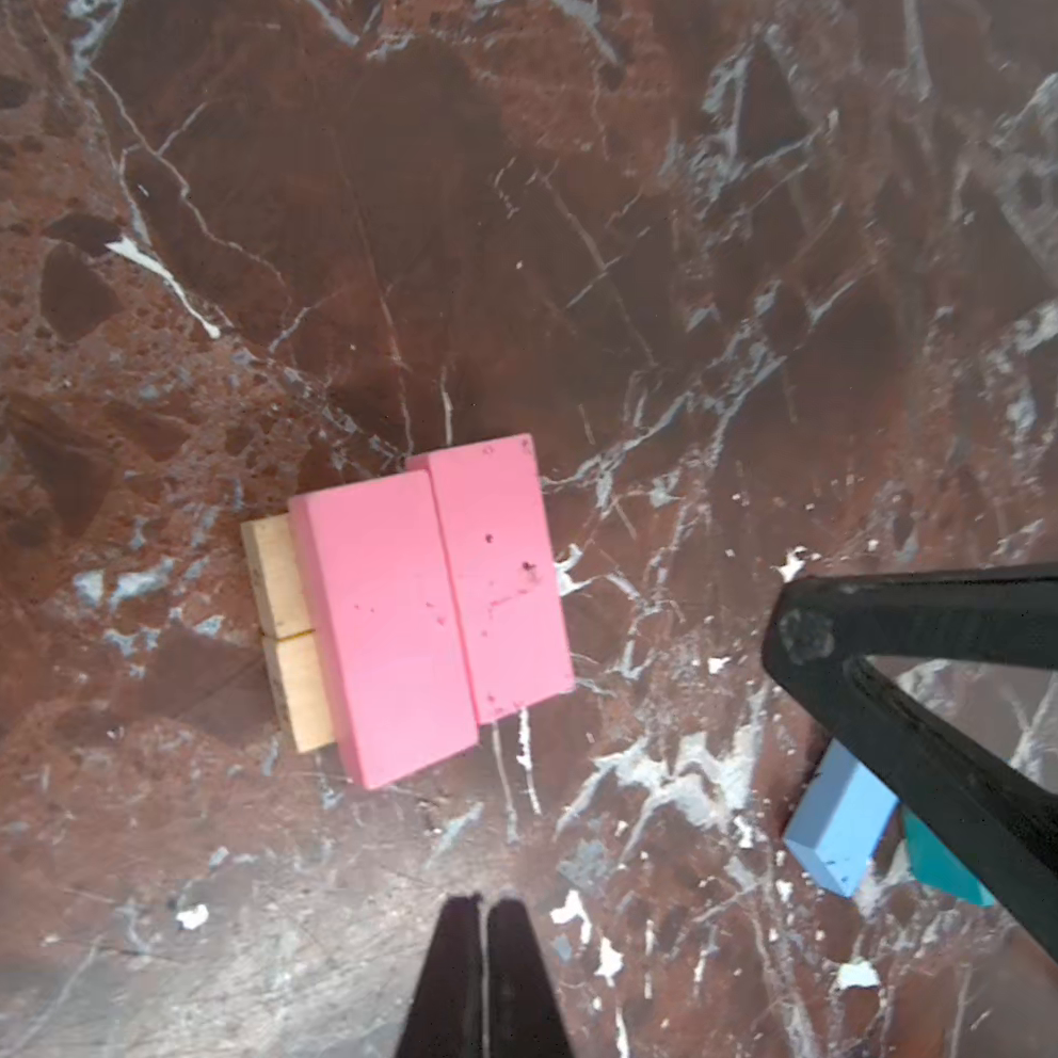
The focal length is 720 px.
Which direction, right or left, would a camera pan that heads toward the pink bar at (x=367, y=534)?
Left
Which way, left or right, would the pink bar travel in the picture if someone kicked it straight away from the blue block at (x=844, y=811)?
Left
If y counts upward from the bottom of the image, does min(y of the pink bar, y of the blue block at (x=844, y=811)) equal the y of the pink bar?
No
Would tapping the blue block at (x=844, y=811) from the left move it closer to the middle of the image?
No
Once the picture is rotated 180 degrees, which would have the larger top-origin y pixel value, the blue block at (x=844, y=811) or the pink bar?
The pink bar
